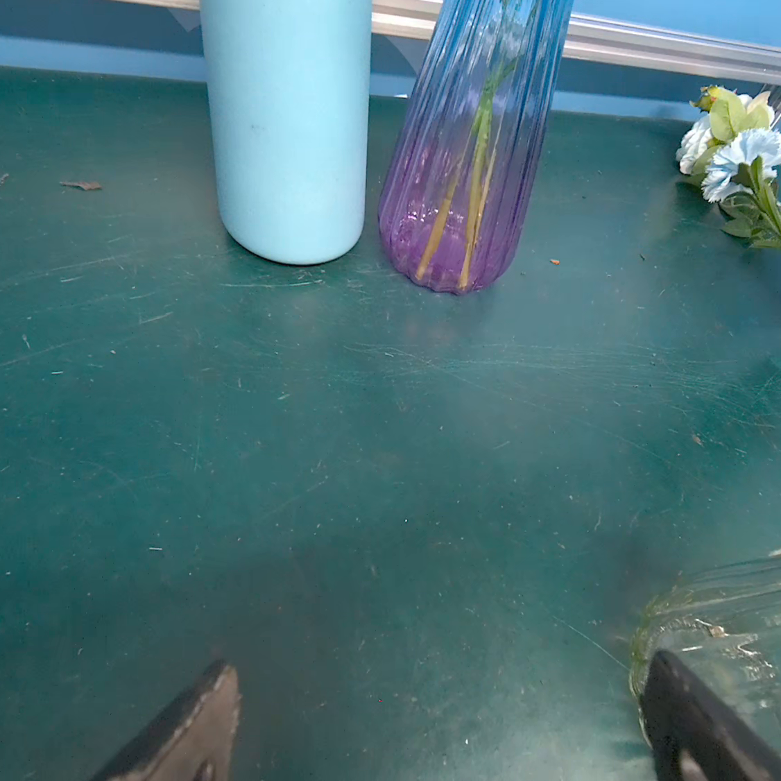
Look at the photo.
Aligning the claw with the pale blue opaque vase at x=284, y=2 in the end effector's frame takes 69mm to the left and 139mm up.
